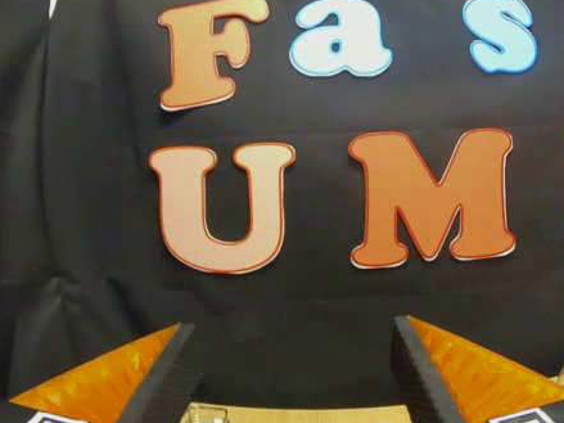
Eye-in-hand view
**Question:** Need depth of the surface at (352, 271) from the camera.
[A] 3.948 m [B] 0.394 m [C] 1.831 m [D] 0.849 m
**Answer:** D

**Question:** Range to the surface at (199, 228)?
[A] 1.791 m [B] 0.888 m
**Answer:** B

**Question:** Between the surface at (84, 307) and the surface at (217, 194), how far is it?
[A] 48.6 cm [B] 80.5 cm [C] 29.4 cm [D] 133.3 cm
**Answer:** A

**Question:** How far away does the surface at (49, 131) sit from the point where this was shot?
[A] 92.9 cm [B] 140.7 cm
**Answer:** A

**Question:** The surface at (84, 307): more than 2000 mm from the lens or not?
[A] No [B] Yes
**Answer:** A

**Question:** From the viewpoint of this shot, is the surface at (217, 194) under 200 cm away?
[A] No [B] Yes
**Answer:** B

